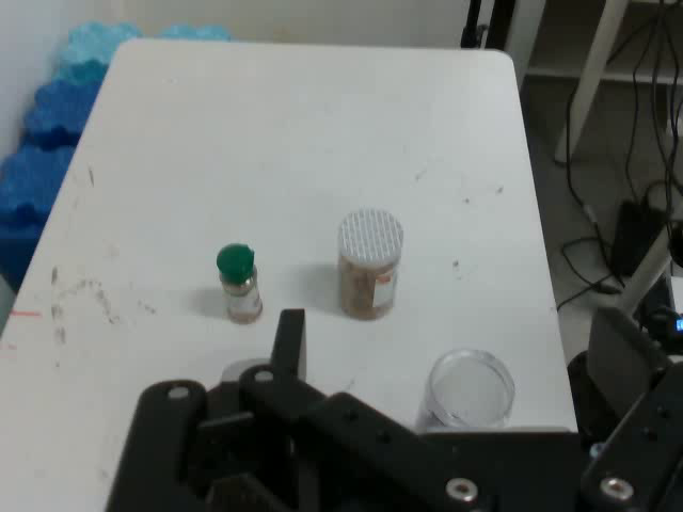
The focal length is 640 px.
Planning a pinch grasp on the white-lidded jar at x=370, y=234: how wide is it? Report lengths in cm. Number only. 6.0
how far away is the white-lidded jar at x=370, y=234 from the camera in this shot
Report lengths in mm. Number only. 619
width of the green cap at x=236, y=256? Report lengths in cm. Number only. 3.5
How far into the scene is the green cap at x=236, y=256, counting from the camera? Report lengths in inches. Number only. 24.6
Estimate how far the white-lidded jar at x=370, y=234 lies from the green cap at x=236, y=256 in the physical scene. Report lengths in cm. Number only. 13.2
